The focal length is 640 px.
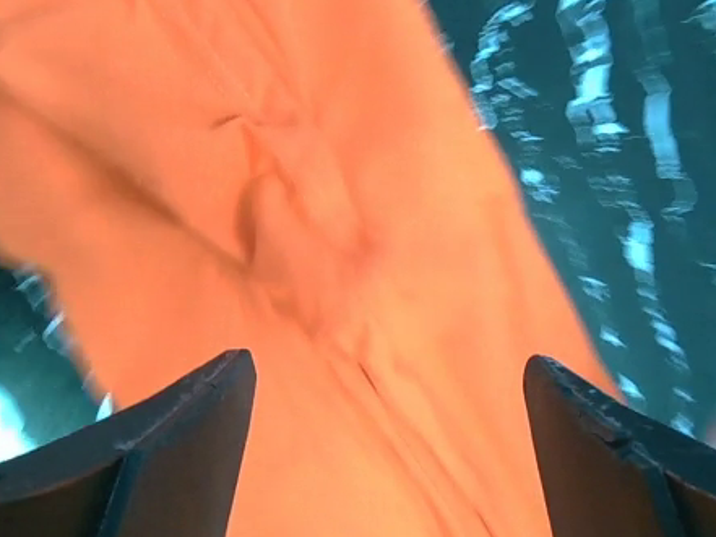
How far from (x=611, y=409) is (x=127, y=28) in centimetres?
22.1

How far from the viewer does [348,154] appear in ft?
0.906

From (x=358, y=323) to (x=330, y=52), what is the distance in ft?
0.390

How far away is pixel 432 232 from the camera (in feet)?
0.974

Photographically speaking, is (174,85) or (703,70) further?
(703,70)

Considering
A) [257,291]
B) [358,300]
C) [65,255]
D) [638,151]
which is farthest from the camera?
[638,151]

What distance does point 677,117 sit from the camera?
35.4 cm

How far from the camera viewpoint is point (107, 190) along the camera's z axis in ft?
0.804

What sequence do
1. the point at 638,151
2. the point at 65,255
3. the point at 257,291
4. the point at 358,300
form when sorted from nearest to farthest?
the point at 65,255 → the point at 257,291 → the point at 358,300 → the point at 638,151

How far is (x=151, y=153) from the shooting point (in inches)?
9.77

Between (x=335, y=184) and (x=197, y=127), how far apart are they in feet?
0.197

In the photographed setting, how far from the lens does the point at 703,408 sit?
1.242 feet

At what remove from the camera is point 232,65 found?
258 mm

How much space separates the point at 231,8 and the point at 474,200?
13.7 centimetres

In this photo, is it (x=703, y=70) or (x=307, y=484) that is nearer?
(x=307, y=484)

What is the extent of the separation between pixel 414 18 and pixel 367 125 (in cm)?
5.6

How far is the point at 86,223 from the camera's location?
24.4cm

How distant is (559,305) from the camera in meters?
0.332

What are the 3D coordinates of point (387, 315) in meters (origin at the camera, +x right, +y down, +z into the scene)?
(0.014, 0.022, 0.295)

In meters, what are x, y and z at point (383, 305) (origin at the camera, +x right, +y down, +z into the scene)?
(0.012, 0.017, 0.294)

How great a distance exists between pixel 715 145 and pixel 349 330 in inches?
9.93

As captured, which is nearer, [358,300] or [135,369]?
[135,369]

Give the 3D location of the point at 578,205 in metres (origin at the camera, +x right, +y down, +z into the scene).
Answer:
(0.118, -0.034, 0.332)
